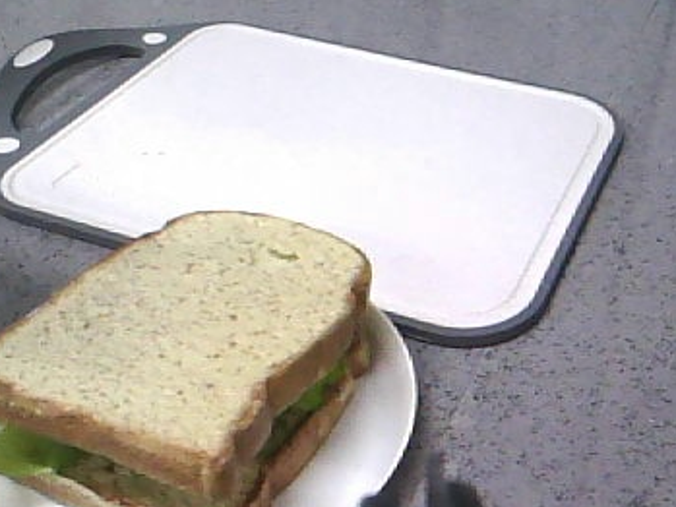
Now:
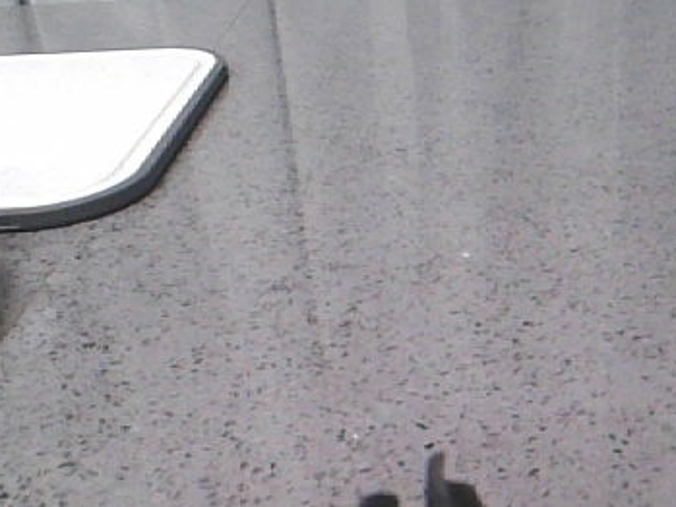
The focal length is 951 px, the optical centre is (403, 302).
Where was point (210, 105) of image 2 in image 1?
[600, 193]
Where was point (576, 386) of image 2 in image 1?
out of view
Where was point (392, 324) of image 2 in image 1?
out of view
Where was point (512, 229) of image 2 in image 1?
out of view
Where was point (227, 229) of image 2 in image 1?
[601, 399]
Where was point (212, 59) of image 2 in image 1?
[611, 123]
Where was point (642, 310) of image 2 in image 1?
out of view
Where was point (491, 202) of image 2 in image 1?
out of view
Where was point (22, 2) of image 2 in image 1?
out of view
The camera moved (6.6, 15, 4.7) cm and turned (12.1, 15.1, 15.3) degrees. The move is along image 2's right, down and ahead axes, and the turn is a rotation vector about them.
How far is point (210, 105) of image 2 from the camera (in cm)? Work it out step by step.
Match in image 1: (600, 193)
Lens distortion: small
With the camera's turn undone = (600, 193) rotated by (-12.1, -15.1, -15.3) degrees = (340, 380)
Parallax in y = 380 - 105 = 275 px
Pixels from centre = 380 - 302 = 78 px
Depth = (focal length * move down - pixels from centre * move ahead) / parallax = (951 * 15 - 78 * 4.7) / 275 = (14265 - 366.6) / 275 = 13898.4 / 275 = 50.5 cm
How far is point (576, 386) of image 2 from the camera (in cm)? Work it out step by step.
Match in image 1: out of view, so can't triangulate
Depth by eye ~ 26.4 cm
